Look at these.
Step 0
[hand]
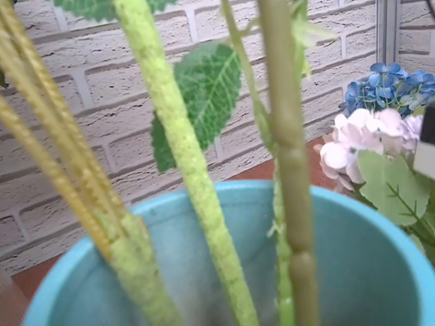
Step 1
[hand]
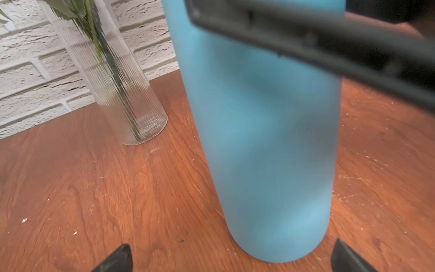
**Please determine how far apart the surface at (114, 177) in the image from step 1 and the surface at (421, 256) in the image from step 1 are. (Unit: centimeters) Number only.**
34.8

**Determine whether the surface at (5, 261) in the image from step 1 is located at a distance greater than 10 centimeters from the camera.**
Yep.

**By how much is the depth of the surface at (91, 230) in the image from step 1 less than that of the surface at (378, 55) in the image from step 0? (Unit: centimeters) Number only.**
45.4

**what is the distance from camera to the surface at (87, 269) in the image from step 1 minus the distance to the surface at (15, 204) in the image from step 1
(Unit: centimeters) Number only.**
-10.0

